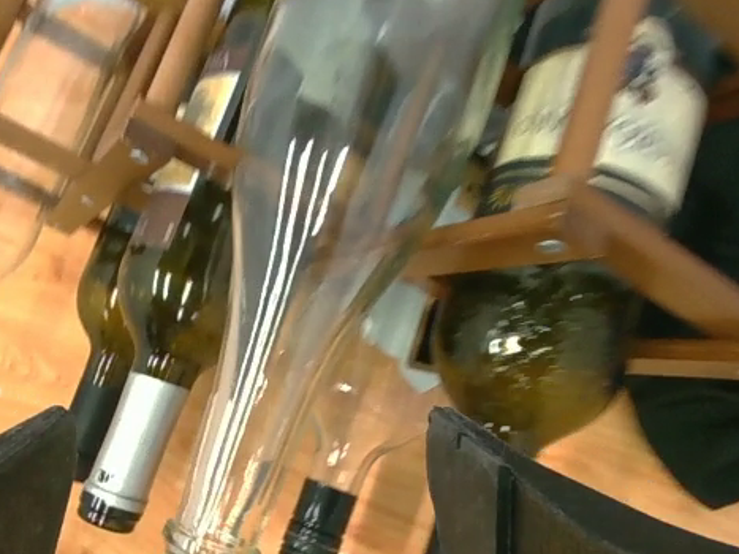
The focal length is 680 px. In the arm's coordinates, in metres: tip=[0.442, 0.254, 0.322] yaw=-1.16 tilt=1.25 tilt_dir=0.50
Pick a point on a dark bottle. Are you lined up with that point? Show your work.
Dark bottle: pixel (538, 345)
Going straight down, the gripper lands at: (401, 533)
Error right in the picture: about 0.074 m
Error up in the picture: about 0.049 m
Picture right, in the arm's axes = (cos(yaw), sin(yaw)) = (cos(-1.16), sin(-1.16)) = (0.399, -0.917)
Picture up, in the arm's axes = (-sin(yaw), cos(yaw)) = (0.917, 0.399)
Move = error right * picture right + error up * picture up = 0.074 * (0.399, -0.917) + 0.049 * (0.917, 0.399) = (0.074, -0.048) m
Goal = tip + move = (0.442, 0.254) + (0.074, -0.048) = (0.516, 0.206) m
Length of the move = sqrt(0.074^2 + (-0.048)^2) = 0.088 m
Lined up (within 0.02 m)? 0.088 >= 0.02, so no
